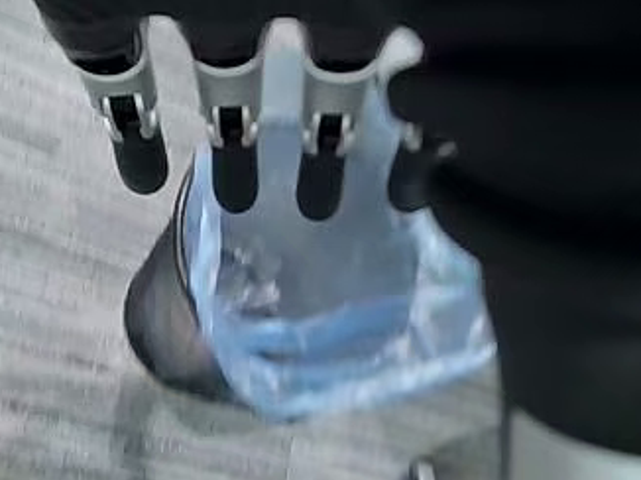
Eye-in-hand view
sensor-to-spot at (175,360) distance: 21.1 inches
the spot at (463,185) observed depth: 2.4 inches
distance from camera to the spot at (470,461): 27.0 inches
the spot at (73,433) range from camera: 20.8 inches
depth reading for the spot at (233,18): 3.3 inches
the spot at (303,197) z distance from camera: 7.0 inches
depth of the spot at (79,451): 20.7 inches
